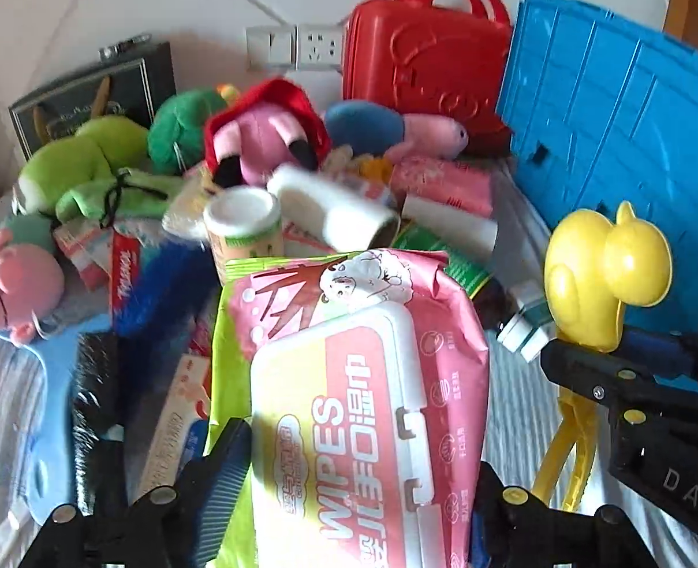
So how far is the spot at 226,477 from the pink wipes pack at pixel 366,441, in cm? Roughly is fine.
4 centimeters
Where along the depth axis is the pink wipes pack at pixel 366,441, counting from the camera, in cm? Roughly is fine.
9 centimeters
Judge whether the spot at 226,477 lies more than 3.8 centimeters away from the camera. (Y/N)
Y
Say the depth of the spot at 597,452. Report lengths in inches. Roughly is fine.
8 inches
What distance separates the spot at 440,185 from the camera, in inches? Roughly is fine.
14 inches
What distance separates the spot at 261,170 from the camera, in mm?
268 millimeters
